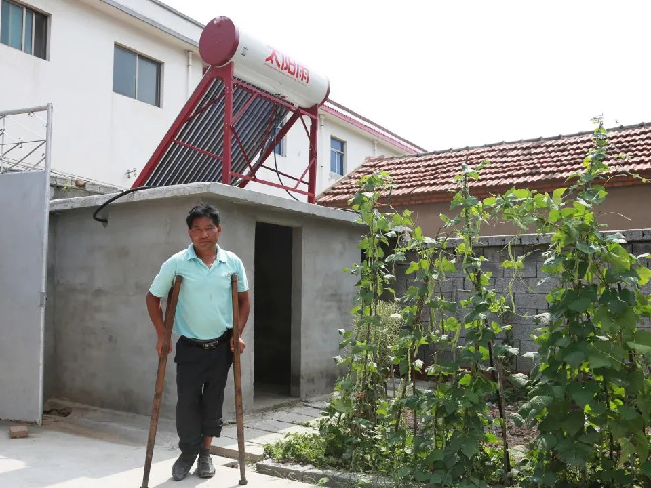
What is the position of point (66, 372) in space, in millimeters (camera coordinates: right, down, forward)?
(-2934, 1453, 6801)

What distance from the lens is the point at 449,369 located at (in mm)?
3793

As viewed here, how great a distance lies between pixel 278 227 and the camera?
360 inches

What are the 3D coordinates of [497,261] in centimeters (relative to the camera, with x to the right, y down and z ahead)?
(217, 23, 759)

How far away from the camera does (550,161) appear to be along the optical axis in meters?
10.5

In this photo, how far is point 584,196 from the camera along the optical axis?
11.5 feet

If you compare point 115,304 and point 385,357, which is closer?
point 385,357

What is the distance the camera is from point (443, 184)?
1092 cm

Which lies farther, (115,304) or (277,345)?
(277,345)

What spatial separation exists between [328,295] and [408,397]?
3.53 meters

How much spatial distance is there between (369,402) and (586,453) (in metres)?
1.72

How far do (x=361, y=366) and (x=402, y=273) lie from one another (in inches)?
165

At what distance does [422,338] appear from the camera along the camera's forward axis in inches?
158

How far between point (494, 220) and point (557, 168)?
146 centimetres

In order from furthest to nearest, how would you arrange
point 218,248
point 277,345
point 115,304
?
point 277,345
point 115,304
point 218,248

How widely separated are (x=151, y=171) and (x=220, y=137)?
0.96 metres

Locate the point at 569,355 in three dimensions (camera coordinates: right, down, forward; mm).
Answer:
(1316, 600, 3236)

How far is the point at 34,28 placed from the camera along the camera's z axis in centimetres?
1157

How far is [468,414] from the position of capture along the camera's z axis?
12.3 ft

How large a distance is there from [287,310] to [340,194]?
12.7ft

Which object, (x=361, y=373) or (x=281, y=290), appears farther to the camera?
(x=281, y=290)

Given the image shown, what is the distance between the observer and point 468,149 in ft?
41.1

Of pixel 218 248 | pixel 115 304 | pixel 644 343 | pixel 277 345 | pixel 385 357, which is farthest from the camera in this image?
pixel 277 345
